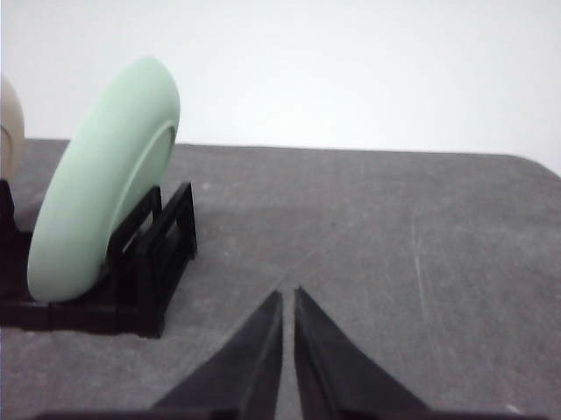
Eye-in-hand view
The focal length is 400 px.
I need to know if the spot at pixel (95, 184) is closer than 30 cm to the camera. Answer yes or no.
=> Yes.
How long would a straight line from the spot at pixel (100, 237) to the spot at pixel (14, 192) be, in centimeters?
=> About 36.8 cm.
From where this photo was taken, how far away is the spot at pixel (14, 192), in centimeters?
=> About 52.5 cm.
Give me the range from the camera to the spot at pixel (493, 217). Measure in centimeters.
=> About 49.7 cm.
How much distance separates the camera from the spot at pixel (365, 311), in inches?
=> About 13.2 in.
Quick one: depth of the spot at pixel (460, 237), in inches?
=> About 17.7 in.
